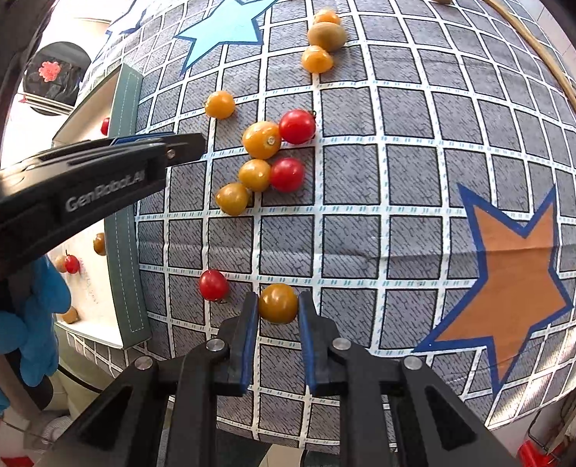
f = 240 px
I'm wondering how far point [384, 307] is from point [240, 252].
[A] 4.5 centimetres
[B] 9.7 centimetres
B

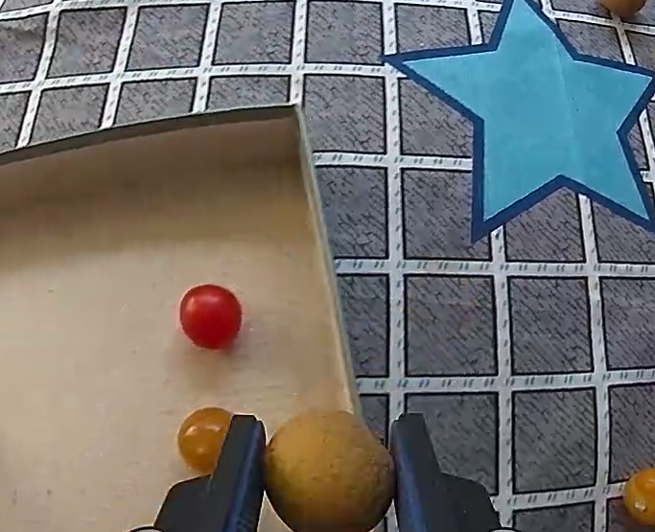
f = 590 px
I'm wondering how far point [121, 423] is from point [580, 404].
[A] 23.5 centimetres
[B] 16.7 centimetres
B

